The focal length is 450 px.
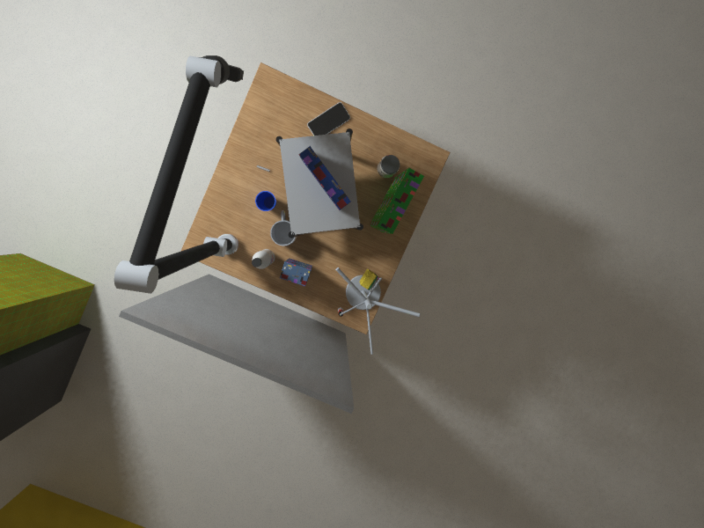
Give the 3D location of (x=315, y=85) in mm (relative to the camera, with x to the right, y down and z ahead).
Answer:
(-185, -904, 2277)

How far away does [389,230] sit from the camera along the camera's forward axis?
137.5 cm

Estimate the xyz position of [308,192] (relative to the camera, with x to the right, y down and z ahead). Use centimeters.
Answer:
(-12.1, -20.0, 125.2)

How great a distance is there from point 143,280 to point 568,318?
2251mm

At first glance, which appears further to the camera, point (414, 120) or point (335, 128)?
point (414, 120)

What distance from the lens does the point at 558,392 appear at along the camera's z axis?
2.483 metres

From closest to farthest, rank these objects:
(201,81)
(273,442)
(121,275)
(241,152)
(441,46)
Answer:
(121,275)
(201,81)
(241,152)
(441,46)
(273,442)

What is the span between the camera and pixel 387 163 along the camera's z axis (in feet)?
5.031

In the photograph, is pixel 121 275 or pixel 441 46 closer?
pixel 121 275

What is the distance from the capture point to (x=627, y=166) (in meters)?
2.384

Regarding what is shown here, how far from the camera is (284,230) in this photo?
5.453 ft

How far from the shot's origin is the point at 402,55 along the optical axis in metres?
2.282

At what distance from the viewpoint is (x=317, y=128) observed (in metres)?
1.629

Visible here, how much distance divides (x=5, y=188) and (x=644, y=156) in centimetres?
330.2

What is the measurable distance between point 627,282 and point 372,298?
160.5cm

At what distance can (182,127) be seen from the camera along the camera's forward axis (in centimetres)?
96.3

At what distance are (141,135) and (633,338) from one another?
2823 millimetres

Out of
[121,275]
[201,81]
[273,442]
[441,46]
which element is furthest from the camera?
[273,442]

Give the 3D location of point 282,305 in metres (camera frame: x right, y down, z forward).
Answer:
(-0.365, 0.221, 2.374)

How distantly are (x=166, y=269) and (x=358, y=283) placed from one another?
81.5 cm

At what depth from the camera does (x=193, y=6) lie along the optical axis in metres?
2.218

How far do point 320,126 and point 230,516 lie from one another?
2.138 metres

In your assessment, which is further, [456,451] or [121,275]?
[456,451]
